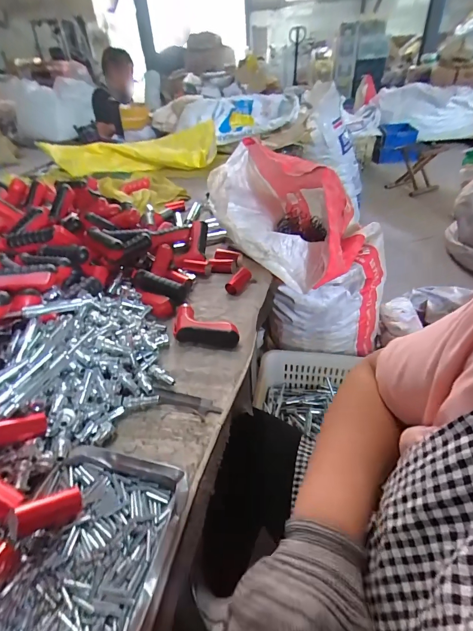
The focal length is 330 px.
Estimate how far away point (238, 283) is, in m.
0.68
